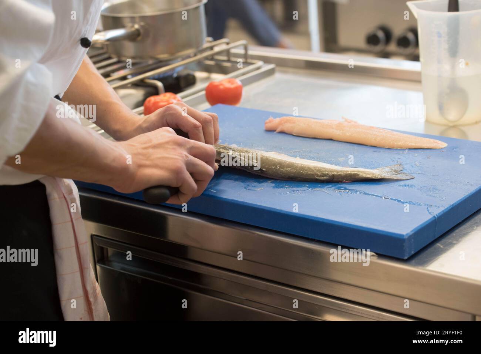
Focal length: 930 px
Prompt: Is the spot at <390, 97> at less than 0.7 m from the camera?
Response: No.

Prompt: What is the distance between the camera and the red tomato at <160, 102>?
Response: 1.60 m from the camera.

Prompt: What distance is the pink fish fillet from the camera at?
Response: Maybe 1.42 m.

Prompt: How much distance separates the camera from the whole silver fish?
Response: Roughly 1.29 m from the viewpoint.

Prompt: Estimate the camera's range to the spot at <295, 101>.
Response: 1.72 m.

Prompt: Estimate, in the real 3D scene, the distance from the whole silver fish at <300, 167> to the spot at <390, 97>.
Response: Close to 0.47 m.

